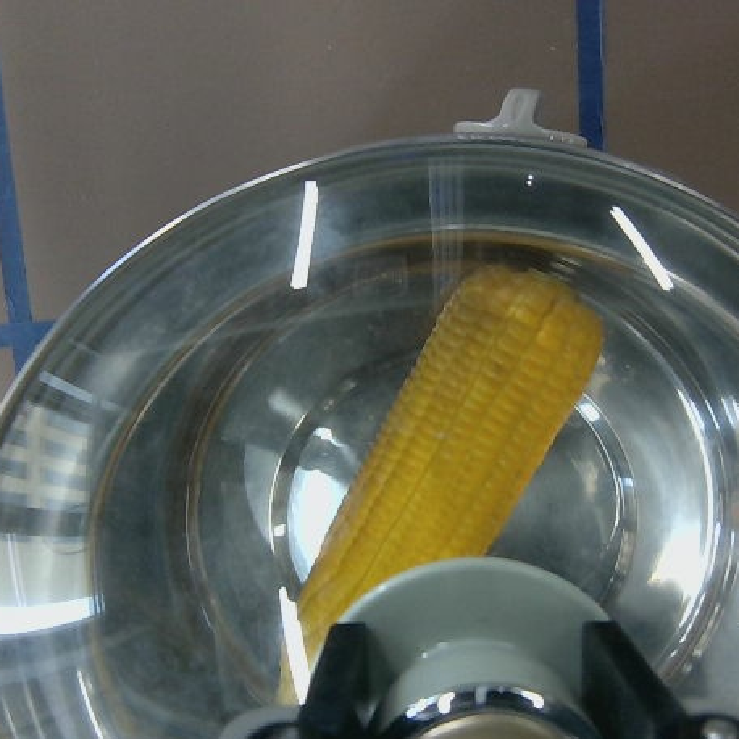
quick one: wrist camera frame, up or down for the fingers to point at the lid

up

Looking at the image, is the lid situated on the gripper's left or right?

right

Teleop check — nudging the hand 5 centimetres forward, would it still be short of the lid?

yes

